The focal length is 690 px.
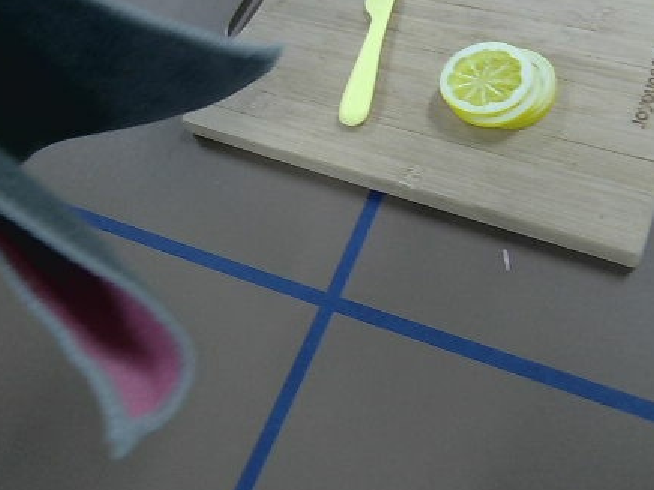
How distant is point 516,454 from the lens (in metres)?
0.365

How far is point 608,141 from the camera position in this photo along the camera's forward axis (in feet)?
1.357

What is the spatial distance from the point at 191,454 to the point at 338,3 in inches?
13.32

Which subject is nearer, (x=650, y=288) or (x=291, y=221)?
(x=650, y=288)

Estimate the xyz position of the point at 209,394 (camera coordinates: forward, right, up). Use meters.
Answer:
(0.428, -0.071, -0.091)

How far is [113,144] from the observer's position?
54.2 centimetres

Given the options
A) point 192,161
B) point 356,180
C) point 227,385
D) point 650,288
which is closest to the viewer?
point 650,288

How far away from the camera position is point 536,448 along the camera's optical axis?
36.4 cm

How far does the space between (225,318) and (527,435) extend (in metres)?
0.197

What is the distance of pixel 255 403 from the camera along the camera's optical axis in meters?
0.418

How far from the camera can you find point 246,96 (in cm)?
50.8

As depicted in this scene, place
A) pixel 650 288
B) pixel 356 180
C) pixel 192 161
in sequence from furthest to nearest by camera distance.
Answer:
pixel 192 161 → pixel 356 180 → pixel 650 288

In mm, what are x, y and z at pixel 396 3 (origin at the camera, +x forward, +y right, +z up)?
(509, 52, 180)

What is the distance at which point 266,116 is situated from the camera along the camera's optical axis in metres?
0.495

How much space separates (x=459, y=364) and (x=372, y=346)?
5.3cm

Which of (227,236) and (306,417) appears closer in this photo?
(306,417)

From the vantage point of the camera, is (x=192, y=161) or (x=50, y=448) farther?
(x=192, y=161)

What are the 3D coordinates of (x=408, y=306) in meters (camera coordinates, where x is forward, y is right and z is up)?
(0.418, 0.049, -0.037)

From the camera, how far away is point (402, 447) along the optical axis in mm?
383

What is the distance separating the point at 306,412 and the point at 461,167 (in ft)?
0.583

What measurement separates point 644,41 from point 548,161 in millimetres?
110

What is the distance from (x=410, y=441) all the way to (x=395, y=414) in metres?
0.017

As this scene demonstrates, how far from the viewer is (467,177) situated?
429 mm
